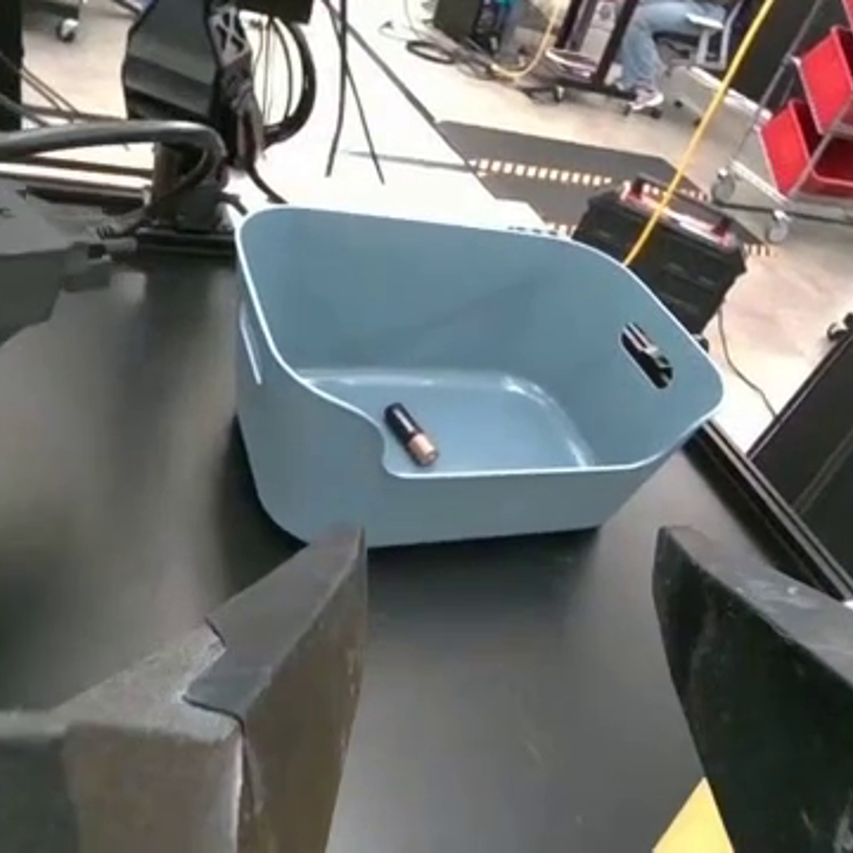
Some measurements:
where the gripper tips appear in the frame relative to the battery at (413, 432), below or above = below
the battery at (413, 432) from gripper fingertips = 390 mm
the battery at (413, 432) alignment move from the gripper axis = left 24 mm, down 121 mm
